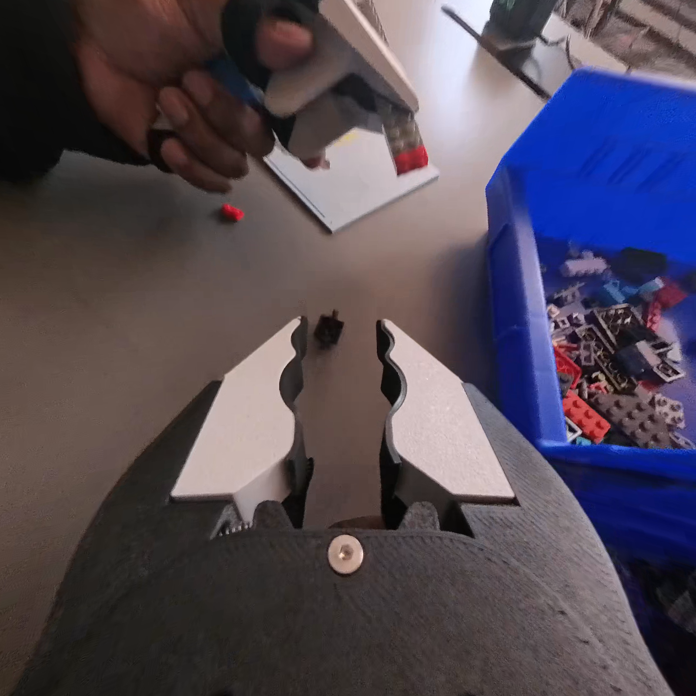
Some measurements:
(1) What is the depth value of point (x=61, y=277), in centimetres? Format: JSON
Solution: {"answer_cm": 19.6}
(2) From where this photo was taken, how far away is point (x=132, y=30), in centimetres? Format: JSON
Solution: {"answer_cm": 15.1}
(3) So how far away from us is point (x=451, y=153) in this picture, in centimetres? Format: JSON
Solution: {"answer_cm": 29.2}
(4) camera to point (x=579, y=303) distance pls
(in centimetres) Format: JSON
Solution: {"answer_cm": 22.7}
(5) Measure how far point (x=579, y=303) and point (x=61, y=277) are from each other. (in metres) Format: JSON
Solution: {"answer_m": 0.366}
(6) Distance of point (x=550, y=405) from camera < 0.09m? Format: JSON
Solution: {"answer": false}
